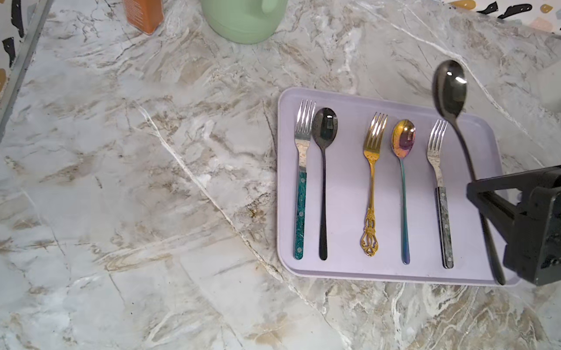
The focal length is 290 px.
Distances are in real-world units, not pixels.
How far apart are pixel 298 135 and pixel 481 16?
48.9cm

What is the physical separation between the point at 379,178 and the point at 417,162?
0.07m

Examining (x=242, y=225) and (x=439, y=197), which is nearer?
(x=242, y=225)

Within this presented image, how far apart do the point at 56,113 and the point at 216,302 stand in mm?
308

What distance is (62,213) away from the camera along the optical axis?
0.32 metres

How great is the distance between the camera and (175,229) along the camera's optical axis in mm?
351

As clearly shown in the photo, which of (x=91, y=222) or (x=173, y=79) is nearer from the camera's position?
(x=91, y=222)

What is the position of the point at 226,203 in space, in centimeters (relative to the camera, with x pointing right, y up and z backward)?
(-7.2, -3.7, -38.0)

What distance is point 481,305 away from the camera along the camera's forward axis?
428 millimetres

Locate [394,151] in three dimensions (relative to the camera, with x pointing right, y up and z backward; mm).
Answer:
(171, 30, -469)

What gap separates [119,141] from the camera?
0.37 metres

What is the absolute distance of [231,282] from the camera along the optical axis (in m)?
0.35

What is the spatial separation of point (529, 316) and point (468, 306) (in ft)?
0.33

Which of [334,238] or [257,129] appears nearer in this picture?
[334,238]

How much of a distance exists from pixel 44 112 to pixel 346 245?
0.43 meters

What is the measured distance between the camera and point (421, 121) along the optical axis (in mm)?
512

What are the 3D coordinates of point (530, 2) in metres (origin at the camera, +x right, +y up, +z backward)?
(0.487, 0.313, -0.657)

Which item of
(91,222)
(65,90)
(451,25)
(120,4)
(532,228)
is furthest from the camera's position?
(451,25)

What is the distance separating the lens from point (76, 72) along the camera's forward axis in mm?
388

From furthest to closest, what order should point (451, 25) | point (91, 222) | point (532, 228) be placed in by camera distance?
point (451, 25), point (91, 222), point (532, 228)

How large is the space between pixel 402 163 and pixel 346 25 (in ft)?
0.81

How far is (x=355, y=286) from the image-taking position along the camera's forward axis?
1.271ft

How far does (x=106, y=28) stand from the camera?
0.42 metres
